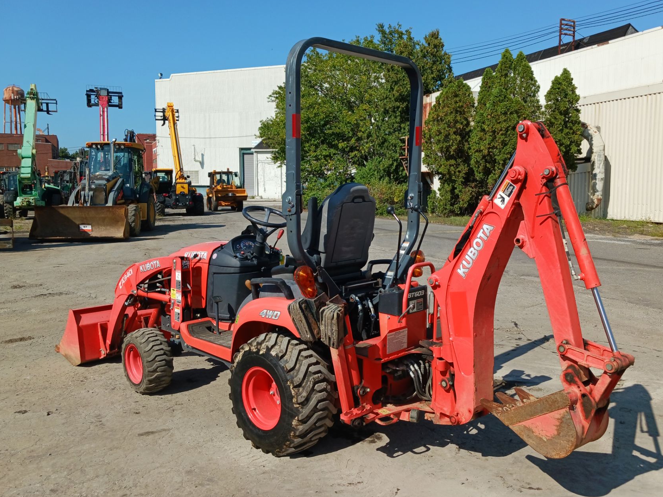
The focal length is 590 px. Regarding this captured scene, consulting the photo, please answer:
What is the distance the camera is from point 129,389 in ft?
17.6

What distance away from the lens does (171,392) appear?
525 cm

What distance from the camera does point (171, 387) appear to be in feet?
17.7

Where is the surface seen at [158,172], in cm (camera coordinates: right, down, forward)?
(-986, -434, 3397)

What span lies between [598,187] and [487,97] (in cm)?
580

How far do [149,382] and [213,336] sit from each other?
0.66 meters

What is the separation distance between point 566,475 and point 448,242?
12710mm

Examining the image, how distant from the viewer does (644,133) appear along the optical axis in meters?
20.2

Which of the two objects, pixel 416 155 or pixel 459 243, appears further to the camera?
pixel 416 155

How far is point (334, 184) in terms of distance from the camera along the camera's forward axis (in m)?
27.1

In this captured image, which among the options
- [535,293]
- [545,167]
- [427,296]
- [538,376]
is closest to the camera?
[545,167]

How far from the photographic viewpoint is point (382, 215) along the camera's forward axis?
2727 centimetres

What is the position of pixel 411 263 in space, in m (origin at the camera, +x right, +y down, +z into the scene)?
(0.59, 0.11, 4.37)

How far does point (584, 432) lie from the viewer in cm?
298

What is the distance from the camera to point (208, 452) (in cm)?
405

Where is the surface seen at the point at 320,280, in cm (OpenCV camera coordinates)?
(-7, 21, 397)

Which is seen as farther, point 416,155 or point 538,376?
point 538,376

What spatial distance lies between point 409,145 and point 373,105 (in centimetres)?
2857

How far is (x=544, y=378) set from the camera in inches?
211

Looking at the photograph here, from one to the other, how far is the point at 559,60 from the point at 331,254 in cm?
2701

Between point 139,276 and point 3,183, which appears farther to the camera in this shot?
point 3,183

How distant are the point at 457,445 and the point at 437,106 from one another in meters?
23.5

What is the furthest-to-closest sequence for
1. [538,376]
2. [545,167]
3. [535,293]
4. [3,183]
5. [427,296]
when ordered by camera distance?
1. [3,183]
2. [535,293]
3. [538,376]
4. [427,296]
5. [545,167]
